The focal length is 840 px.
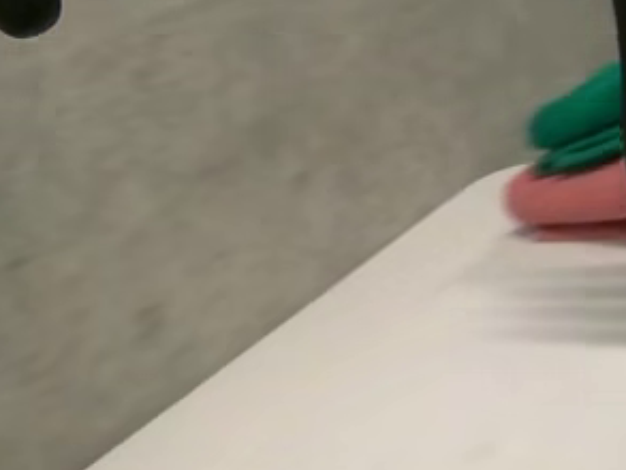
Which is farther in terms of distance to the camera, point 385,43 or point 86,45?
point 385,43

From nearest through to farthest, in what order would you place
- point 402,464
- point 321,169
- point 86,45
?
point 402,464 < point 86,45 < point 321,169

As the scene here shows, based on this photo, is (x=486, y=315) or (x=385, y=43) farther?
(x=385, y=43)

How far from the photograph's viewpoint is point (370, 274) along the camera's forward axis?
0.809 metres

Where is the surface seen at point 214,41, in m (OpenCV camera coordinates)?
(-0.092, -0.181, 0.770)

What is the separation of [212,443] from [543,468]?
0.899 feet

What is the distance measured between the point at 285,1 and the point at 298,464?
481mm

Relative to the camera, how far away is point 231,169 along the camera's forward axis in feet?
2.533

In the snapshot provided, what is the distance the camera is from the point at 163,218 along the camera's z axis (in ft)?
2.396

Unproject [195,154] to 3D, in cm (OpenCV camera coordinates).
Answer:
(-10.5, -7.3, 75.2)

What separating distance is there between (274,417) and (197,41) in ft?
1.163

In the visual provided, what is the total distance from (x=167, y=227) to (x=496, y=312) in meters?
0.298

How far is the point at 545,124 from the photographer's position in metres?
0.642

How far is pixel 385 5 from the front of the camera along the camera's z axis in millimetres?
896

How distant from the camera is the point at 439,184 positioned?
92.4 cm

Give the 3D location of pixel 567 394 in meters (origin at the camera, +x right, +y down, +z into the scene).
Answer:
(0.132, 0.082, 0.447)

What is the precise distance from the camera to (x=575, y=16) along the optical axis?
1.093 meters

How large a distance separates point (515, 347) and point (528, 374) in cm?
4.0

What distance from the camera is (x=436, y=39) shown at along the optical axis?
3.079ft

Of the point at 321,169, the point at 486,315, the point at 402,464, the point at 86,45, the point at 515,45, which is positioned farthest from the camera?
the point at 515,45

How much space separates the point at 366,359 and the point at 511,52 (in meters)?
0.547

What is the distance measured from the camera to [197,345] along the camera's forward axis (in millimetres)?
741

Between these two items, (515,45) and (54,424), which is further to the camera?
(515,45)
